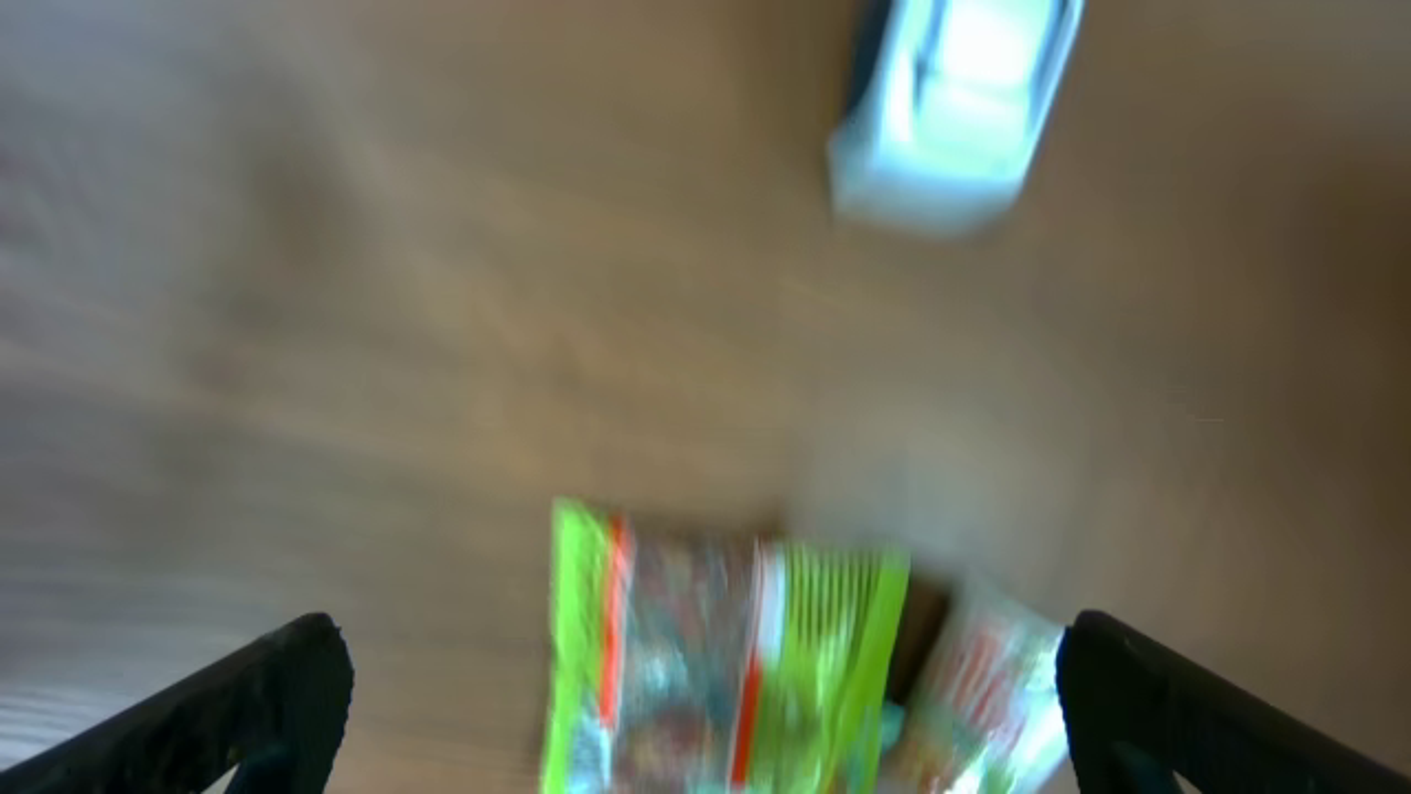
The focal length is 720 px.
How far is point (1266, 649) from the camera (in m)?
0.499
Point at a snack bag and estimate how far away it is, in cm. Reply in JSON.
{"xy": [722, 636], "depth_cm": 36.6}
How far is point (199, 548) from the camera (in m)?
0.299
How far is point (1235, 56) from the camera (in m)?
0.463
